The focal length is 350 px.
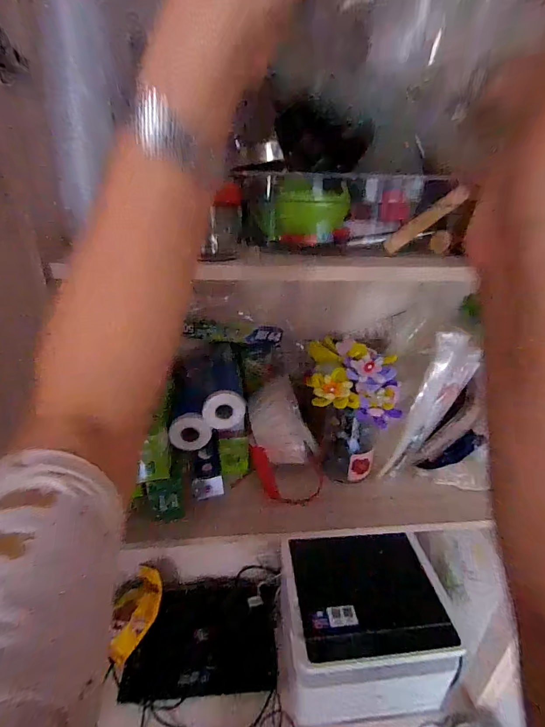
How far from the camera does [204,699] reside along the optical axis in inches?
33.70

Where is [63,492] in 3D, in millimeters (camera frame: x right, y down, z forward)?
(-102, 63, 172)

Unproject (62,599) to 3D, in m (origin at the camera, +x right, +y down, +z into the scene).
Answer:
(-0.099, 0.112, 0.167)

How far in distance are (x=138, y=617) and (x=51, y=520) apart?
3.206 ft

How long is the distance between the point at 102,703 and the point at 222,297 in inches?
36.75

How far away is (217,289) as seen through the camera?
0.685 m

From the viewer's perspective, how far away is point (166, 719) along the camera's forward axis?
812 mm

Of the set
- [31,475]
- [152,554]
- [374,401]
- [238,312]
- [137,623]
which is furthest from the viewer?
[152,554]

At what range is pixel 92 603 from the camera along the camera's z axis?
0.604 feet

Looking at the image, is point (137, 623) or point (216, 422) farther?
point (137, 623)

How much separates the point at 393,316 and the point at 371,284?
0.087 meters

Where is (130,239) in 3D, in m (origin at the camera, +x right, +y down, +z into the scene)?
(-0.072, -0.063, 0.180)

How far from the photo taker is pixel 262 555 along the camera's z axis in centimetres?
106.5

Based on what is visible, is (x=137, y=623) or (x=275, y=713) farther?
(x=137, y=623)

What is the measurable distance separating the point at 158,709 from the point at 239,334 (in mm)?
894

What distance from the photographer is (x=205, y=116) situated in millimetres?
161

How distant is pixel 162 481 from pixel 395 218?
528 mm

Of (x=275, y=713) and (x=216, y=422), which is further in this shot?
(x=275, y=713)

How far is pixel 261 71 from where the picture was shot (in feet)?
0.507

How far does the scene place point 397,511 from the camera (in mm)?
803

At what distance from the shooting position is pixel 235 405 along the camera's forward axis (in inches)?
22.25

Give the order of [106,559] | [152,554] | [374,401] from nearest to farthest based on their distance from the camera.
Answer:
[106,559] < [374,401] < [152,554]

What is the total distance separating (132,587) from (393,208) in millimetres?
1078
